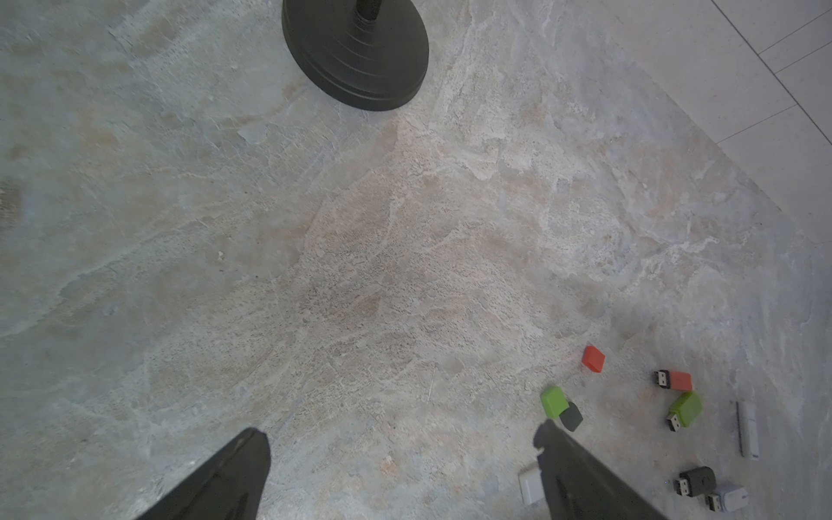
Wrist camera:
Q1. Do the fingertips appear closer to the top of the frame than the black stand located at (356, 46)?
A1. No

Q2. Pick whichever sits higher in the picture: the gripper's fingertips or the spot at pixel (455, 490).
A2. The gripper's fingertips

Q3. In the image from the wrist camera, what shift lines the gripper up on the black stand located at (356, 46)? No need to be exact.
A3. Left: 34 mm and up: 130 mm

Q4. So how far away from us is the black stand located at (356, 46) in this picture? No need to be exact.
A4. 209 mm

